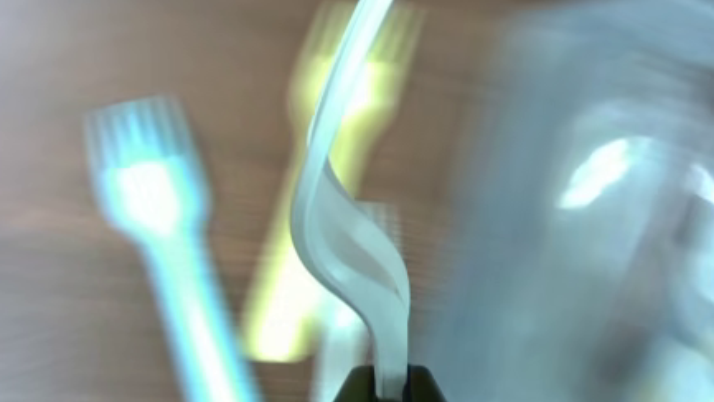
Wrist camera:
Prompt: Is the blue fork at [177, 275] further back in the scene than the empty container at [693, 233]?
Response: no

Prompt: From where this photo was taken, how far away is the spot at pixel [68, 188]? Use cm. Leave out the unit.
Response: 21

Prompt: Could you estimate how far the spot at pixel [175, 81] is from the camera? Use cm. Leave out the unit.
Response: 21

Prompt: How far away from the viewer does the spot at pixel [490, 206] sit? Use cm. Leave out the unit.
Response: 25

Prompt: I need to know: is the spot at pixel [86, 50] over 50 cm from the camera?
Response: no

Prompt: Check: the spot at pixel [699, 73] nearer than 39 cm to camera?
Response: yes

